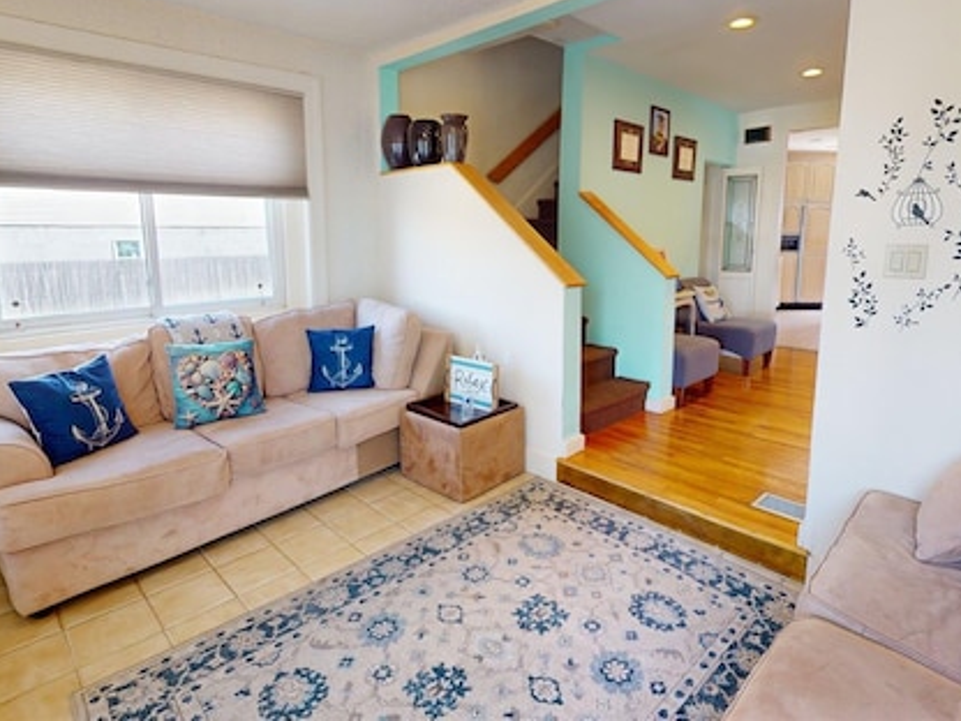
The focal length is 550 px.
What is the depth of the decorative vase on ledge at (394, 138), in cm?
349.4
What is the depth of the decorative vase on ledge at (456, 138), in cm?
331.1
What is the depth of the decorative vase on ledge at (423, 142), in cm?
342.7
